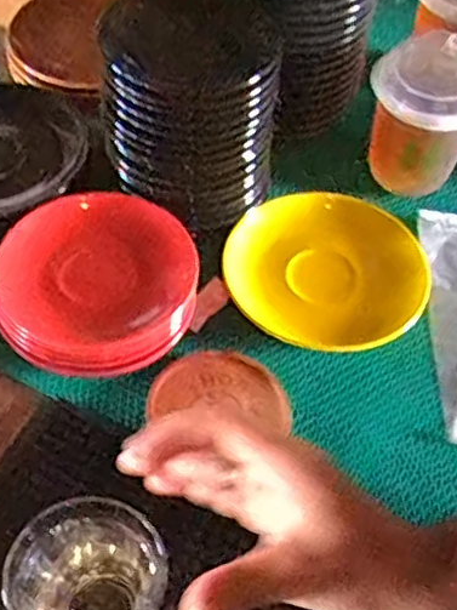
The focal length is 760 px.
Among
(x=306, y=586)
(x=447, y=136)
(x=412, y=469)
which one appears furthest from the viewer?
(x=447, y=136)

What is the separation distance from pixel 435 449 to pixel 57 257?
0.286m

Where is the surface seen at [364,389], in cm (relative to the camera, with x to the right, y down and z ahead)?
(9.5, 6.1, 53.0)

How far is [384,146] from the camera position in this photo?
62.2cm

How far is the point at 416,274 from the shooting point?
0.591 metres

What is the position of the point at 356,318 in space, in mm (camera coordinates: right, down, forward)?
(97, 12, 577)

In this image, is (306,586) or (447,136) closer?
(306,586)

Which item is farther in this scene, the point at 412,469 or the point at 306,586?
the point at 412,469

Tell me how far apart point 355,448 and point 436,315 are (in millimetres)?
136

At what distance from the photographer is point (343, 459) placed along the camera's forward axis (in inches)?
19.68

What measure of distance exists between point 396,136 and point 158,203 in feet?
0.636

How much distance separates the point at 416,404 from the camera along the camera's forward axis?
53.0 cm

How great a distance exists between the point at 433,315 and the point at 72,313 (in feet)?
0.886

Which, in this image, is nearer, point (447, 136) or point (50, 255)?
point (50, 255)

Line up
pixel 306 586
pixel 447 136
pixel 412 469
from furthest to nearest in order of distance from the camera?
pixel 447 136 → pixel 412 469 → pixel 306 586

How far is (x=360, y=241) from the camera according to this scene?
0.598m

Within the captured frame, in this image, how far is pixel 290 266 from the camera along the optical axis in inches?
23.20

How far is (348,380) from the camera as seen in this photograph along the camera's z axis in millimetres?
533

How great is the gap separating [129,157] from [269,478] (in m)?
0.287

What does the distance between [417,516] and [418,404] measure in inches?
3.28

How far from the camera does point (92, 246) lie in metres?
0.526

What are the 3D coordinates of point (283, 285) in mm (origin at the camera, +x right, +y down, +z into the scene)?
(40, -12, 570)

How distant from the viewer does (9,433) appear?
0.492 metres
